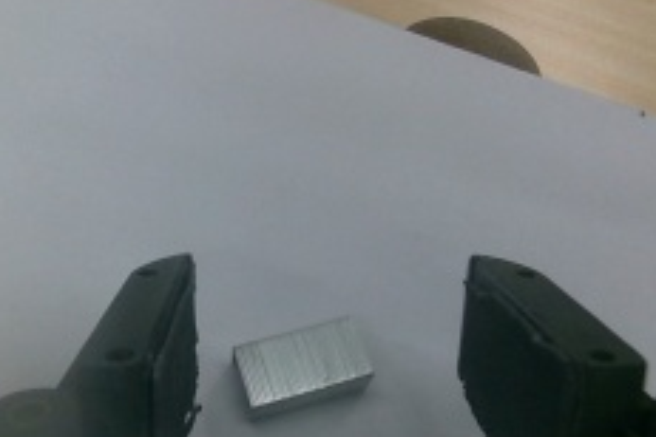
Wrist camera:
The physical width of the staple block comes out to 1.4 centimetres.
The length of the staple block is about 2.4 centimetres.
